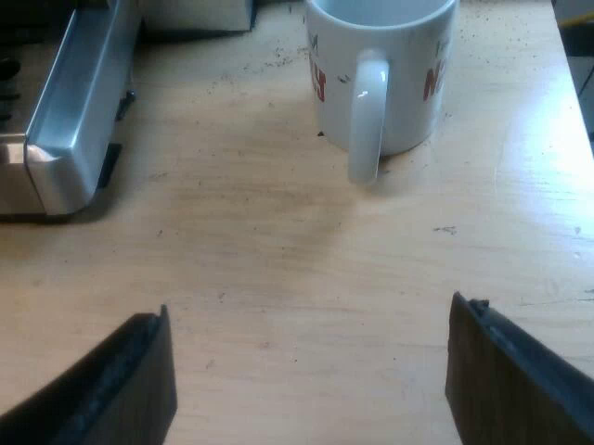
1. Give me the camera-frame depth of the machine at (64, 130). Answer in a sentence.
Looking through the camera, the machine at (64, 130) is about 311 millimeters away.
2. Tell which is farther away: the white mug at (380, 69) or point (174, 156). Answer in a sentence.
Ranking the white mug at (380, 69) and point (174, 156) by depth, the farther comes out as point (174, 156).
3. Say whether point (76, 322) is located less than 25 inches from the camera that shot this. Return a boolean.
True
